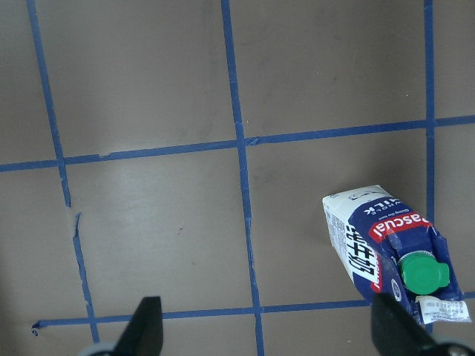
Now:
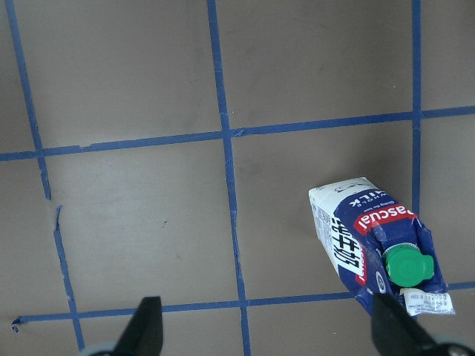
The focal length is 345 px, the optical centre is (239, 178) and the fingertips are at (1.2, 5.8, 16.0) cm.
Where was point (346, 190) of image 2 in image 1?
[361, 198]
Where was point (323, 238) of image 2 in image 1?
[338, 245]
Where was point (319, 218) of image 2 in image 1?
[333, 225]
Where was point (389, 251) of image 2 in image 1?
[404, 259]
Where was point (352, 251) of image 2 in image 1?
[367, 259]
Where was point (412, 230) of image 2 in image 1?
[427, 238]
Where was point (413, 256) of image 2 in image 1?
[429, 264]
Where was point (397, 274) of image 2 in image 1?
[412, 282]
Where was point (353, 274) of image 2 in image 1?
[368, 282]
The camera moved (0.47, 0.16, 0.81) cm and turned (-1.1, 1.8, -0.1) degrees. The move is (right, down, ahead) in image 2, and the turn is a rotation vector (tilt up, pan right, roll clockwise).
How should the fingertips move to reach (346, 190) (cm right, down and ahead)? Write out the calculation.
Same point in image 1: (361, 198)
Lens distortion: small
With the camera's turn undone = (361, 198) rotated by (1.1, -1.8, 0.1) degrees = (349, 191)
Shift in x = 349 - 346 = 3 px, too small to triangulate
Depth ~ 36.4 cm
Right of the camera = (x - centre x) * depth / focal length = (346 - 239) * 36.4 / 345 = 11.3 cm
Down from the camera = (y - centre y) * depth / focal length = (190 - 178) * 36.4 / 345 = 1.3 cm
From the fingertips = (right, down, depth) - fingertips = (11.3, 1.3, 36.4) - (1.2, 5.8, 16.0) = (10.1, -4.5, 20.4) cm
Would closing now pinch that exact spot? no
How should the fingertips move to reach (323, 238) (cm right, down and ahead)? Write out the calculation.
Same point in image 1: (338, 245)
Lens distortion: small
With the camera's turn undone = (338, 245) rotated by (1.1, -1.8, 0.1) degrees = (326, 238)
Shift in x = 326 - 323 = 3 px, too small to triangulate
Depth ~ 39.4 cm
Right of the camera = (x - centre x) * depth / focal length = (323 - 239) * 39.4 / 345 = 9.6 cm
Down from the camera = (y - centre y) * depth / focal length = (238 - 178) * 39.4 / 345 = 6.9 cm
From the fingertips = (right, down, depth) - fingertips = (9.6, 6.9, 39.4) - (1.2, 5.8, 16.0) = (8.4, 1.1, 23.4) cm
Would closing now pinch that exact spot? no
